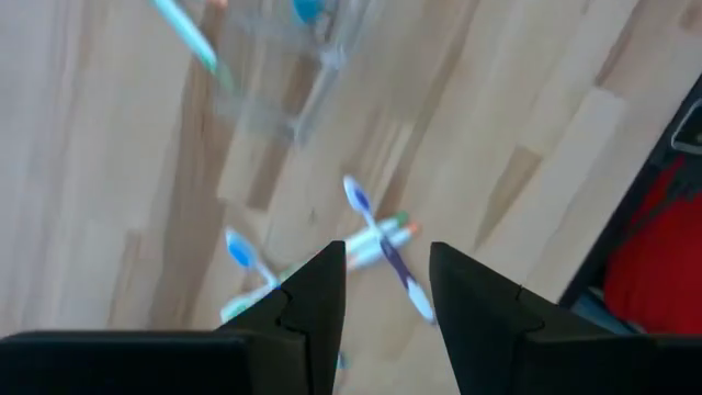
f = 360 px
The spot at (x=518, y=157) appears at a camera distance of 34cm.
The spot at (x=74, y=164) appears at a camera distance of 28cm.
The spot at (x=99, y=155) appears at a camera distance of 28cm.
The spot at (x=523, y=252) appears at a camera distance of 38cm.
The spot at (x=131, y=45) appears at a camera distance of 26cm.
The spot at (x=190, y=305) appears at a camera distance of 34cm.
Looking through the camera, the spot at (x=236, y=115) is about 29cm away.
